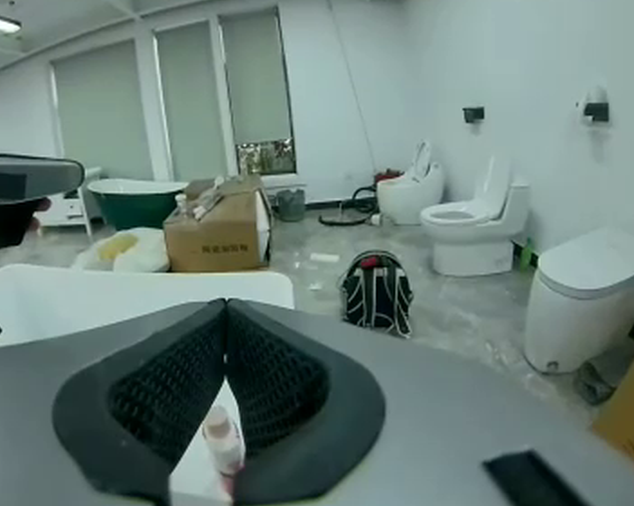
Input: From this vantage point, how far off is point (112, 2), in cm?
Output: ~139 cm.
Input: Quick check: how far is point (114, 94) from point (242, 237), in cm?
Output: ~262 cm.
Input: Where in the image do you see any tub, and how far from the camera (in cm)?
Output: (123, 288), 96 cm
